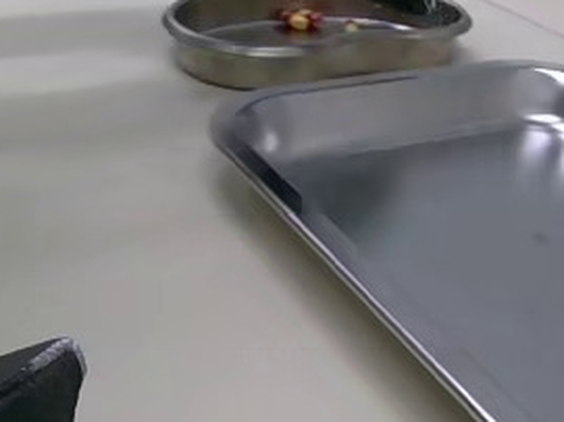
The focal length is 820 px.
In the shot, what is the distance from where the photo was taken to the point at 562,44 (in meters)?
0.538

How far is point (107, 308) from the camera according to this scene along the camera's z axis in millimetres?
260

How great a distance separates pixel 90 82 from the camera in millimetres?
430

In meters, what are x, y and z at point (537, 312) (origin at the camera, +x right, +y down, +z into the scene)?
(0.086, 0.034, 0.268)

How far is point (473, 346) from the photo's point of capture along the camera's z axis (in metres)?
0.250

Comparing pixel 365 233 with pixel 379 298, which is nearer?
pixel 379 298

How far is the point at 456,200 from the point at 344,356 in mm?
115

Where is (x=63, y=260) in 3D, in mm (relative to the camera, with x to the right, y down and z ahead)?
(-75, 18, 284)

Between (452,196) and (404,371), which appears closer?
(404,371)

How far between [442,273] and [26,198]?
16.2 centimetres

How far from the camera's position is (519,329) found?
26.0cm

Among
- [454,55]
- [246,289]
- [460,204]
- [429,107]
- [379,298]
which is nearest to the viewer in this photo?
[379,298]

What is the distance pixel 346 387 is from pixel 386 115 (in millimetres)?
173

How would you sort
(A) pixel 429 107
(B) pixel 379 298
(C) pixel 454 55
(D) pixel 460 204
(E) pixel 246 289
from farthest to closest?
(C) pixel 454 55, (A) pixel 429 107, (D) pixel 460 204, (E) pixel 246 289, (B) pixel 379 298

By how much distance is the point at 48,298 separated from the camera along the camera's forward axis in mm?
265

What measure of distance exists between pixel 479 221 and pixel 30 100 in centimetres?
22.3

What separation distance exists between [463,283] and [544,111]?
0.156m

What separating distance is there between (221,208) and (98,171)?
59mm

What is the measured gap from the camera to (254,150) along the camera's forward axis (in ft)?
1.025

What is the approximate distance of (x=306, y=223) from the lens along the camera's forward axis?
0.271 m

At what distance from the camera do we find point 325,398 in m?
0.225

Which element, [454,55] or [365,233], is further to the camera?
[454,55]

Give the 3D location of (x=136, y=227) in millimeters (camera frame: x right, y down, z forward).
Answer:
(-54, 7, 306)
